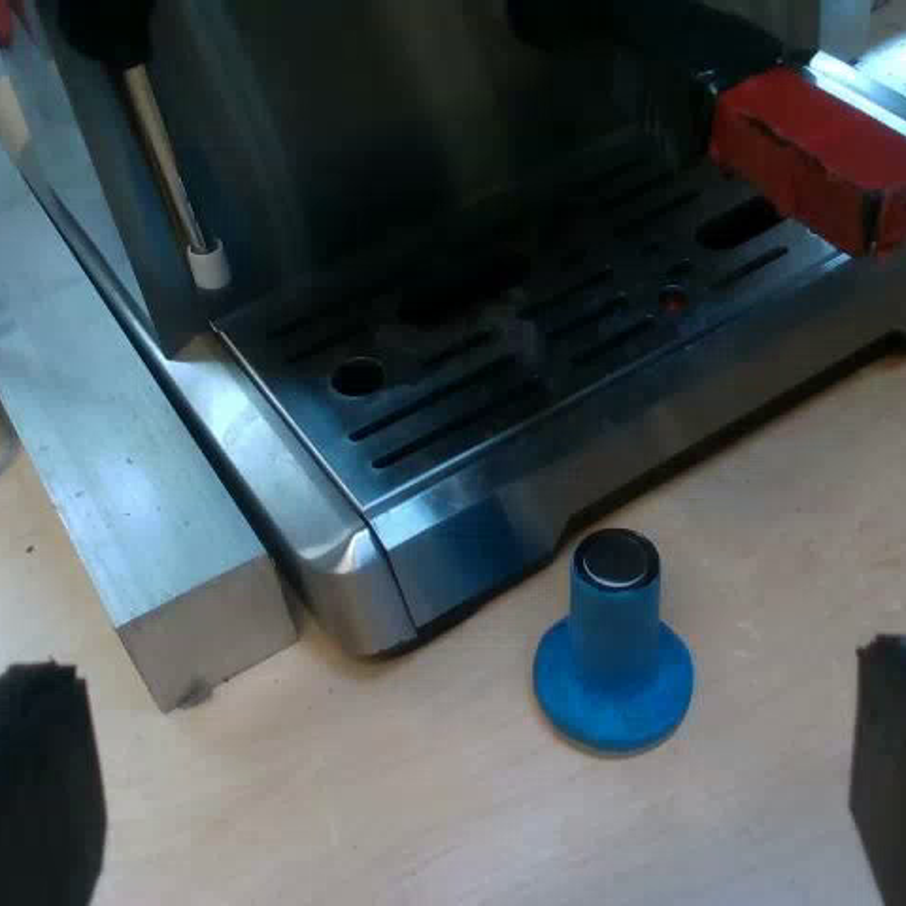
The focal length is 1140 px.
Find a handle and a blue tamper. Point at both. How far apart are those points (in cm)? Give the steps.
Handle: at (825, 155), depth ≈ 22.4 cm
Blue tamper: at (614, 642), depth ≈ 33.0 cm
Difference in the image plane ≈ 11.3 cm
Depth difference = 33.0 - 22.4 = 10.6 cm
Distance = √(difference in the image plane² + depth difference²) = √(11.3² + 10.6²) = 15.5 cm
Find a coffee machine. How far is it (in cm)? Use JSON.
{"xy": [452, 114], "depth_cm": 42.4}
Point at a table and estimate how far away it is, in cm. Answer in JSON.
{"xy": [395, 793], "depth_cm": 35.6}
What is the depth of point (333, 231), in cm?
42.6
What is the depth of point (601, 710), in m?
0.350
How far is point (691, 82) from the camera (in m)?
0.243
